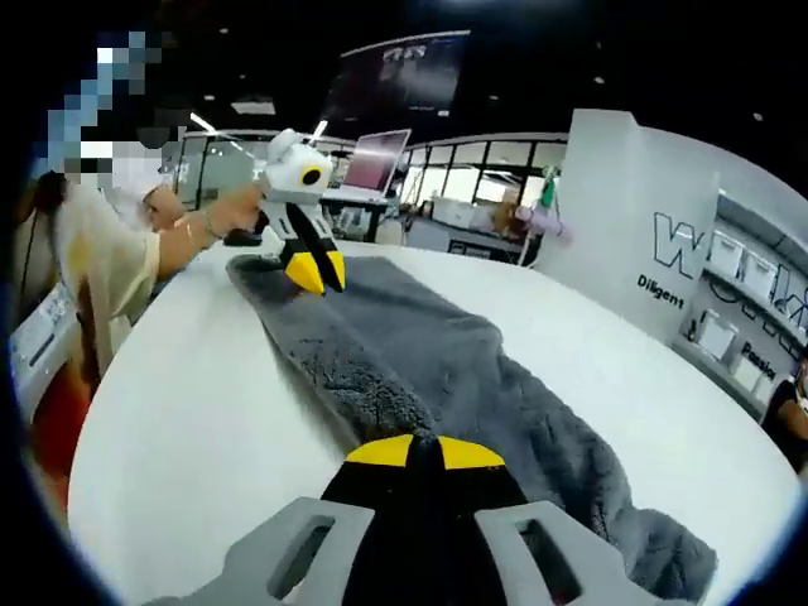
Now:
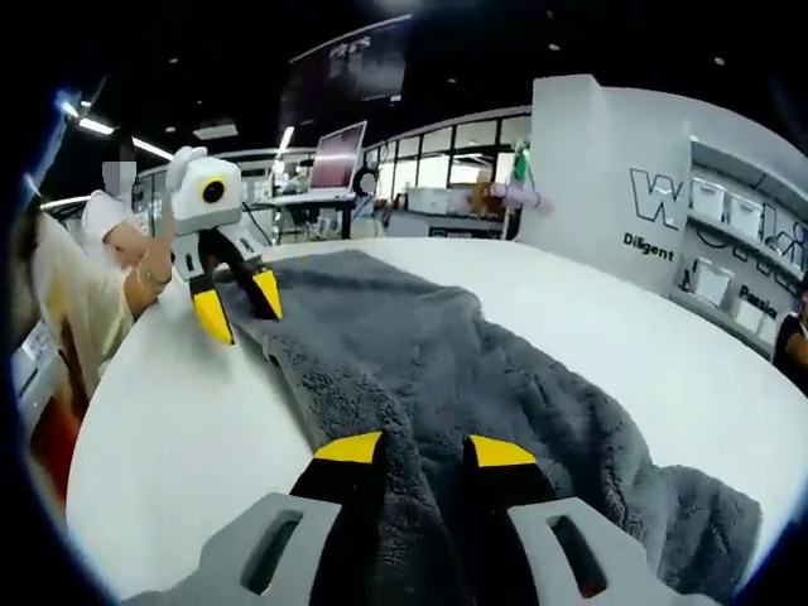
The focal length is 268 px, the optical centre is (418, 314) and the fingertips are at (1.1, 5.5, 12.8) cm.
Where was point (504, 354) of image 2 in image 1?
[521, 392]
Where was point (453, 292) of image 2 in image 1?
[478, 322]
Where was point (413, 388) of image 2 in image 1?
[441, 414]
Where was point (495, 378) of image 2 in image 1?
[511, 412]
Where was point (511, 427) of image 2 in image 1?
[521, 458]
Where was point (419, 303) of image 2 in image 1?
[447, 327]
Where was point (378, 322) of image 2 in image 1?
[408, 340]
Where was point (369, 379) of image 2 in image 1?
[404, 392]
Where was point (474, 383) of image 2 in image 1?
[492, 414]
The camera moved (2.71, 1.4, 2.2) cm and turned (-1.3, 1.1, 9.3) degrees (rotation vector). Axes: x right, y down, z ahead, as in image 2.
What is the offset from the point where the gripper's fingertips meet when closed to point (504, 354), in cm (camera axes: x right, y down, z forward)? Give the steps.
In image 1: (521, 392)
Lens distortion: too large to triangulate
Depth by eye ≈ 20.2 cm
Right of the camera ≈ 6.8 cm
Down from the camera ≈ 3.1 cm
Offset = (right, down, depth) - fingertips = (6.8, 3.1, 20.2) - (1.1, 5.5, 12.8) = (5.7, -2.4, 7.4) cm
Between the fingers? no
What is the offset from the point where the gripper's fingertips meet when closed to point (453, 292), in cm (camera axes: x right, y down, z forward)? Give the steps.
In image 1: (478, 322)
Lens distortion: small
Without the rotation = (478, 322) rotated by (1.3, -1.1, -9.3) degrees = (473, 307)
Shift in x = 473 - 453 = 20 px
Pixels from centre = 473 - 418 = 55 px
Depth = (focal length · move right - pixels from centre · move ahead) / shift = (268 · 2.71 - 55 · 2.2) / 20 = (726.28 - 121) / 20 = 605.28 / 20 = 30.3 cm
Right of the camera = (x - centre x) · depth / focal length = (453 - 418) · 30.3 / 268 = 4.0 cm
Down from the camera = (y - centre y) · depth / focal length = (292 - 314) · 30.3 / 268 = -2.5 cm
Offset = (right, down, depth) - fingertips = (4.0, -2.5, 30.3) - (1.1, 5.5, 12.8) = (2.9, -8.0, 17.5) cm
Between the fingers? no
